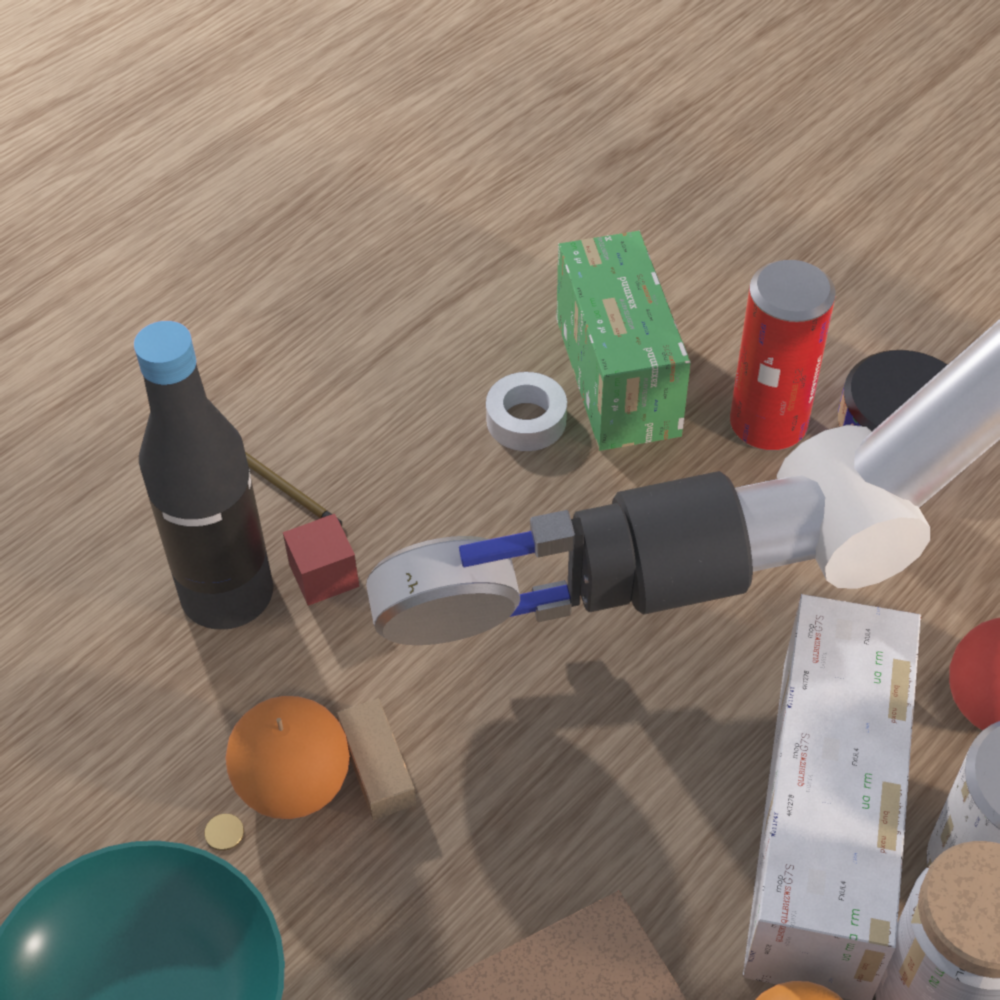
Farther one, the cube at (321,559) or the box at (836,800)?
The cube.

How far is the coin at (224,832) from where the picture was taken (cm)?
93.5 cm.

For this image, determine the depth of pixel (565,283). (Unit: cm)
112.1 cm.

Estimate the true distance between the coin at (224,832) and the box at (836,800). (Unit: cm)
34.5 cm.

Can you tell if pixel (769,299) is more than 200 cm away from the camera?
Nope.

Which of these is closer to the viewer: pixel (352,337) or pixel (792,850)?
Pixel (792,850).

